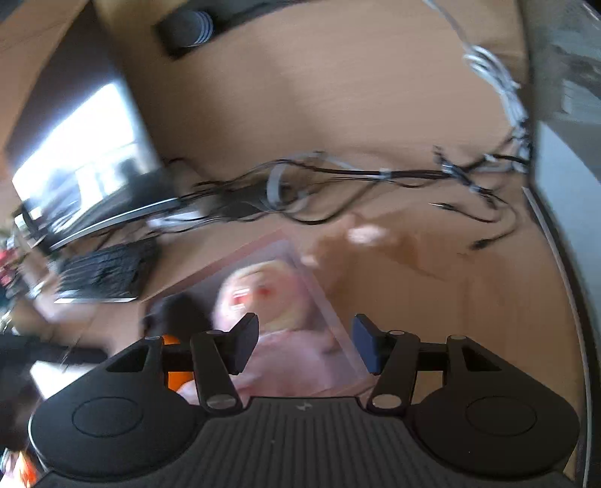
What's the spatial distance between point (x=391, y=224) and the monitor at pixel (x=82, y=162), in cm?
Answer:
58.2
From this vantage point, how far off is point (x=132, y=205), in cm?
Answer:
45.7
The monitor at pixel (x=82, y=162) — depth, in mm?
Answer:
411
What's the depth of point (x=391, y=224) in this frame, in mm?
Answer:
339
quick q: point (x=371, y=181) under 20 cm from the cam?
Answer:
No.
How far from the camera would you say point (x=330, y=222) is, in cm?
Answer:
38.5
